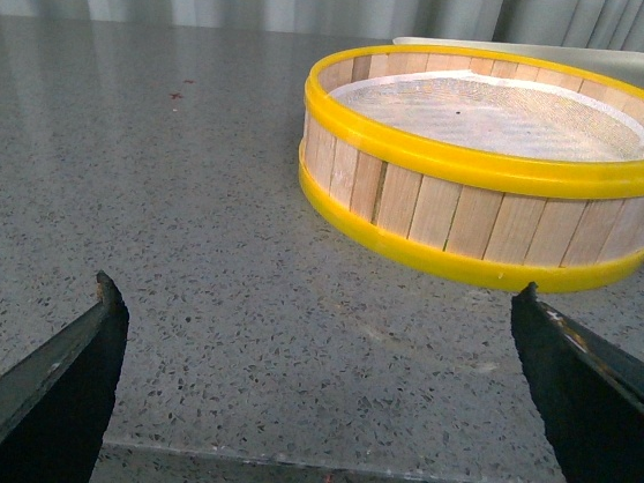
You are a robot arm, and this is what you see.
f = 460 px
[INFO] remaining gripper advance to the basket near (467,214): 10.2 cm
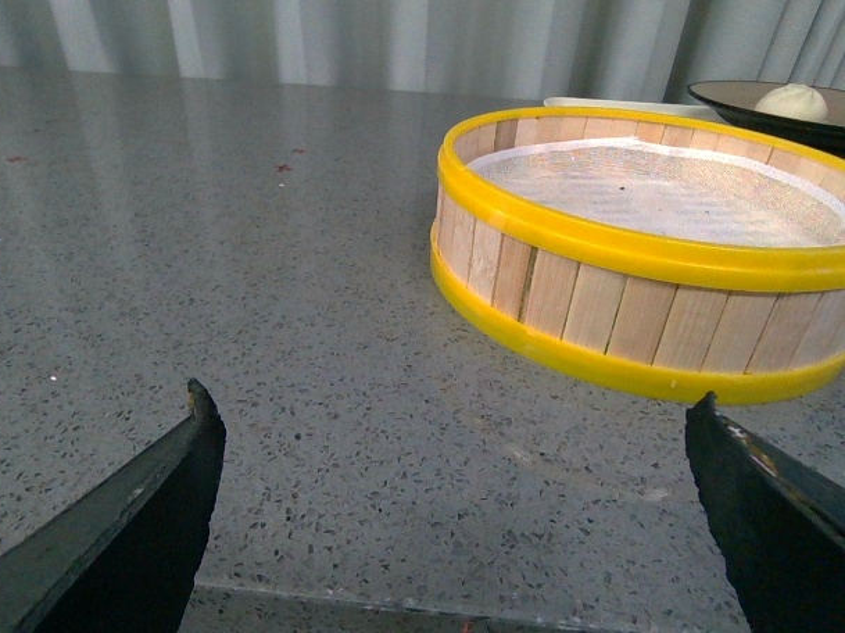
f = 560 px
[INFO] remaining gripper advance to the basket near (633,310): 10.2 cm
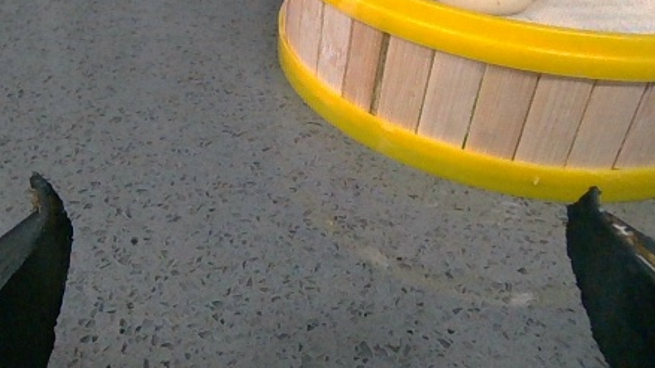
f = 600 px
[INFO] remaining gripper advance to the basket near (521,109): 9.9 cm
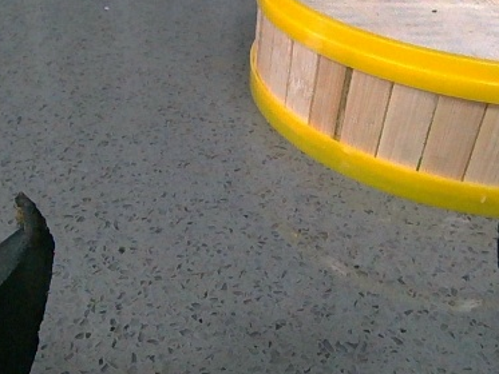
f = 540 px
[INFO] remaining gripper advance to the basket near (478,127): 9.8 cm
